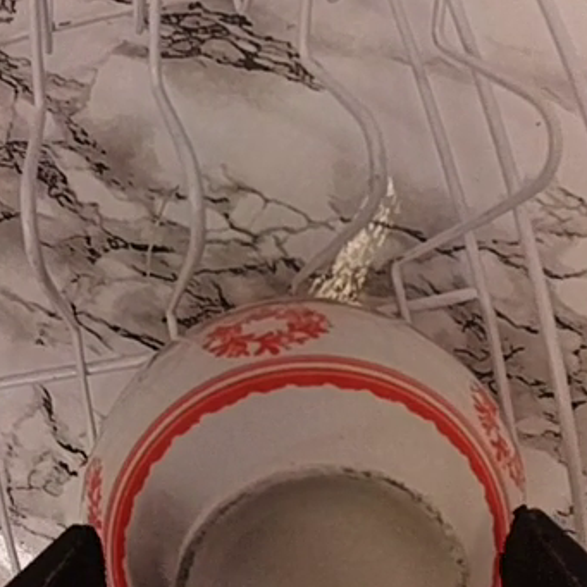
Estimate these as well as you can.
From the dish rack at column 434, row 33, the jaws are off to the left as seen in the photo.
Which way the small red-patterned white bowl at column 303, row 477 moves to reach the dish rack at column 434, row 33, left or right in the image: right.
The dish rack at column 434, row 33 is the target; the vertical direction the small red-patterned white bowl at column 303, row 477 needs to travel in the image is up.
